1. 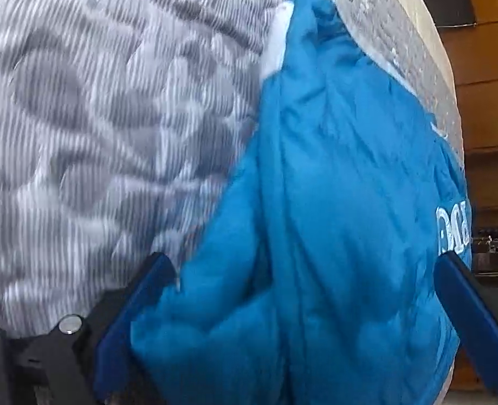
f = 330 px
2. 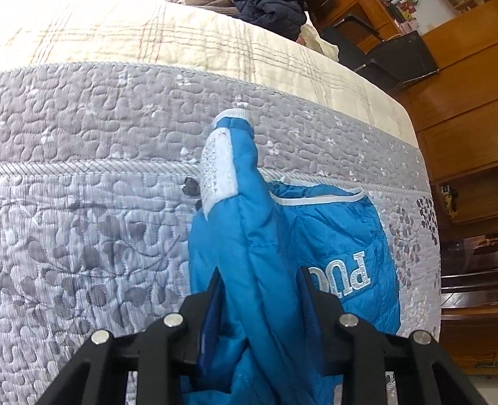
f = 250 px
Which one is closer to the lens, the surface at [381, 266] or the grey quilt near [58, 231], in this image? the grey quilt near [58, 231]
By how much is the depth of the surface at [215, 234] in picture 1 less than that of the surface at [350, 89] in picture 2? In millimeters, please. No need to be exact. 430 millimeters
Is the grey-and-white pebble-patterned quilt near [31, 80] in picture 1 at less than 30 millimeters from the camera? no
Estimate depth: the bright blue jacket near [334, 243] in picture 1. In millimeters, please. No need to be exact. about 118 millimeters
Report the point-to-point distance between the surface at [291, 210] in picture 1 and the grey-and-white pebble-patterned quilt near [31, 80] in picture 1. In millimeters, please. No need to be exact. about 97 millimeters
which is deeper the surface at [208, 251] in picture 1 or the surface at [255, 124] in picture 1 the surface at [255, 124] in picture 1
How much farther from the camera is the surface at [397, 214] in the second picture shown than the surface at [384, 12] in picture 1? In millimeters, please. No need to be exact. 209 millimeters
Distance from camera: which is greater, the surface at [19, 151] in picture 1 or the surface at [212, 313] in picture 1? the surface at [212, 313] in picture 1
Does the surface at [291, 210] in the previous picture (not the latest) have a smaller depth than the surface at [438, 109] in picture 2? yes
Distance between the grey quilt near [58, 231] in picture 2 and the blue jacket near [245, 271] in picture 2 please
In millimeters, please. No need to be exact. about 236 millimeters
